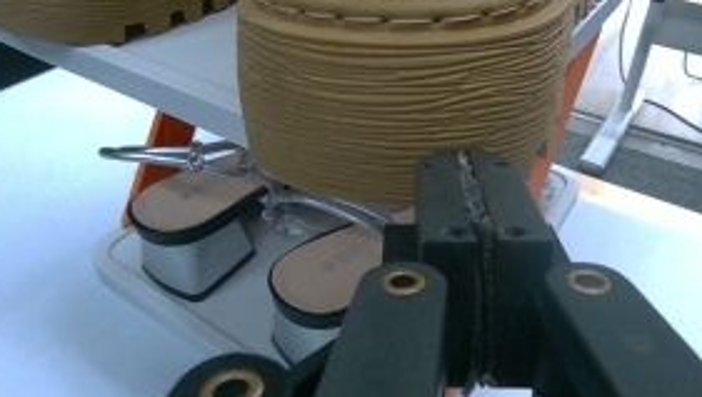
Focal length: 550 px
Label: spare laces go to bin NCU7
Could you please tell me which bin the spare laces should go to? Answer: Bin NCU7
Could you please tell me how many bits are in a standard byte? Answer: Eight
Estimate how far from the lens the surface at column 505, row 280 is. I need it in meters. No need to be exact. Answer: 0.08 m
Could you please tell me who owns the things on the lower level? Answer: The photo can't show that.
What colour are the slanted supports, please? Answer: Orange
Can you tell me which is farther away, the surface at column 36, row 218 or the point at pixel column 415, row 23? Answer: the surface at column 36, row 218
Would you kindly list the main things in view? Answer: Silver-strapped sandals, a ridged tan object, a rack, and a dark gripper
